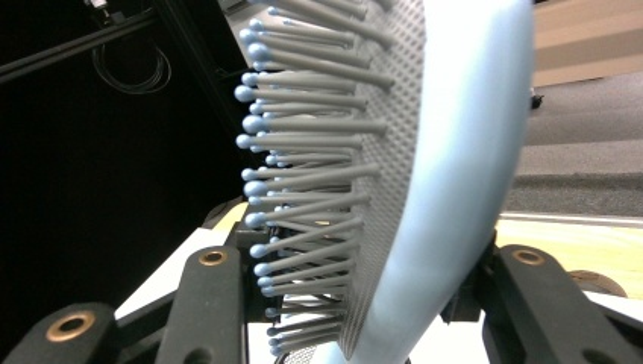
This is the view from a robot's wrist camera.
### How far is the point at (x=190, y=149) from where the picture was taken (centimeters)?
138.5 cm

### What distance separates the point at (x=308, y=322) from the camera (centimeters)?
8.7 cm

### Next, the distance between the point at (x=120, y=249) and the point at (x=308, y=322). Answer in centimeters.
133.5 cm

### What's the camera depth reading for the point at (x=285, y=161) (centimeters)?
8.0 cm

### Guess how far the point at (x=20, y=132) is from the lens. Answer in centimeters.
97.3 cm

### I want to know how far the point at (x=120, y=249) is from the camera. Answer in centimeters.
118.9 cm

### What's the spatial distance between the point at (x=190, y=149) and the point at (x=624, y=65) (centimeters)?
153.4 cm

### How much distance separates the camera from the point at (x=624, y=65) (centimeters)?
99.3 cm

